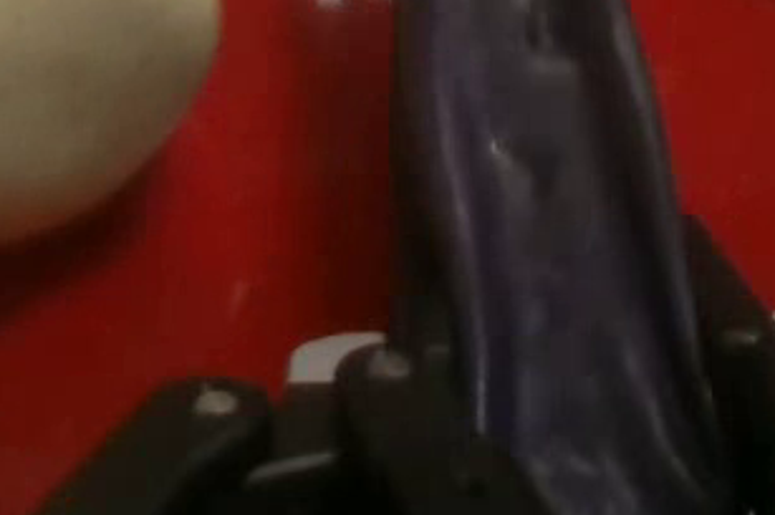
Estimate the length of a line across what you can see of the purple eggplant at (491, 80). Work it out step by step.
Actual size ≈ 2.9 cm
Endpoints: (395, 100), (640, 50)
Size in pixels = √((640 - 395)² + (100 - 50)²) = 250 px
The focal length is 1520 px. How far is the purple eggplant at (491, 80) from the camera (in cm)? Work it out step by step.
Depth = focal length · actual size / size in pixels = 1520 · 2.9 / 250 = 17.6 cm
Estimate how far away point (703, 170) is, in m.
0.251
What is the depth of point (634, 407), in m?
0.159
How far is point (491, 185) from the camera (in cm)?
17.1
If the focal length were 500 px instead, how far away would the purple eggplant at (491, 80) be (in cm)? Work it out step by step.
Depth = focal length · actual size / size in pixels = 500 · 2.9 / 250 = 5.8 cm
